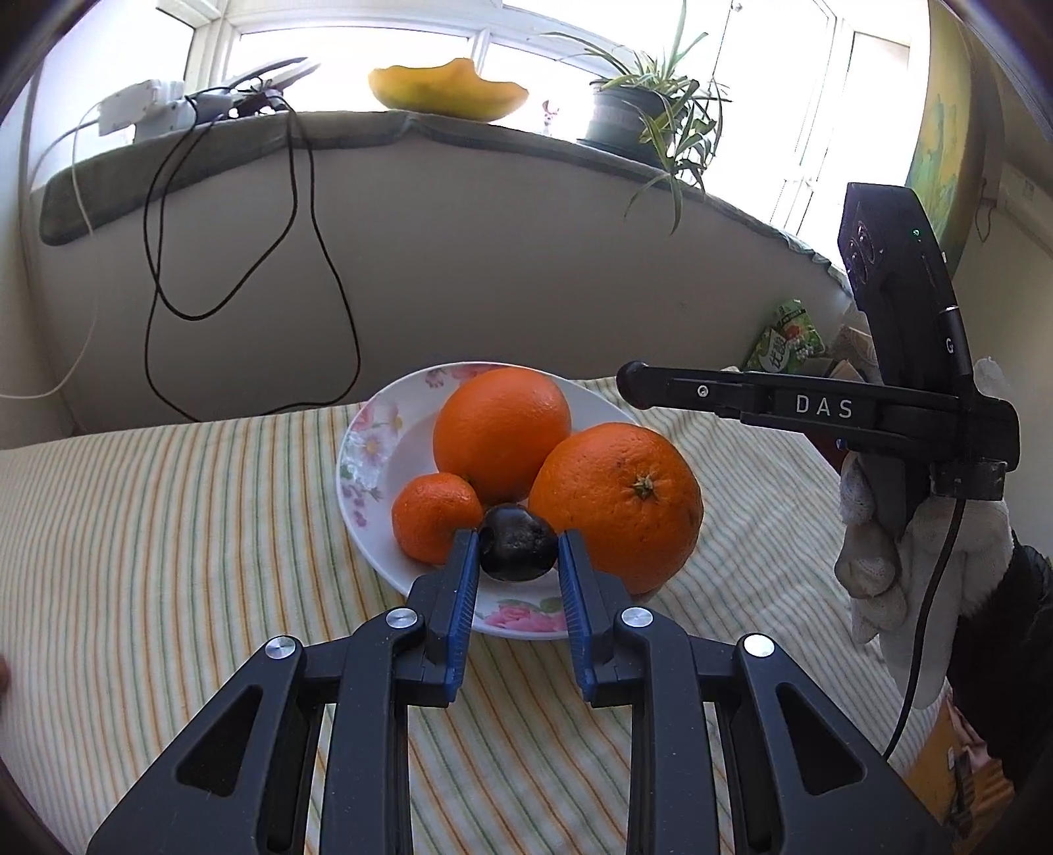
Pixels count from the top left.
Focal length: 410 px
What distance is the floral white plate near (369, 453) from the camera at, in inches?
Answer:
7.5 inches
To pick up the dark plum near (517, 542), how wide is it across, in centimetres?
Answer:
2.2 centimetres
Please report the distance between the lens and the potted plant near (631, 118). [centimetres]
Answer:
38.5 centimetres
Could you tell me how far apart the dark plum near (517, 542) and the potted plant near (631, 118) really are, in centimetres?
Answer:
53.7 centimetres
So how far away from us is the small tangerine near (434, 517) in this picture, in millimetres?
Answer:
149 millimetres
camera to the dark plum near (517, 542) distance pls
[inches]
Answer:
4.3 inches
